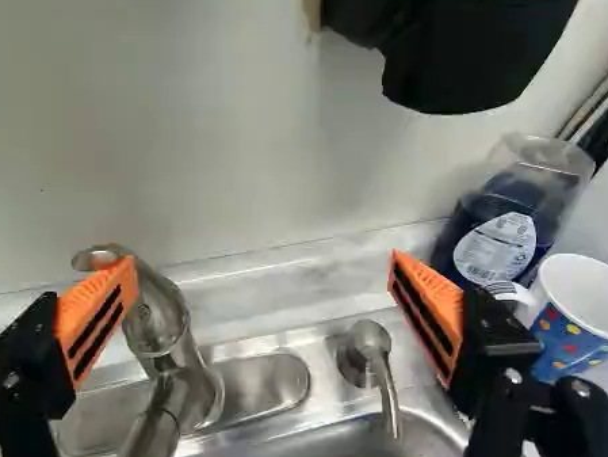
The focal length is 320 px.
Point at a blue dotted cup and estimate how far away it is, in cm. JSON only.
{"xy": [572, 351], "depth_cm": 27.6}
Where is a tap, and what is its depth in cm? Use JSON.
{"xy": [168, 323], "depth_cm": 23.2}
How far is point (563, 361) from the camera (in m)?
0.29
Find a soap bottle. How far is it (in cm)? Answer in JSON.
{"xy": [493, 231], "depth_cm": 31.7}
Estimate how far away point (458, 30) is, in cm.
15.1
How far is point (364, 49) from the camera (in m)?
0.25
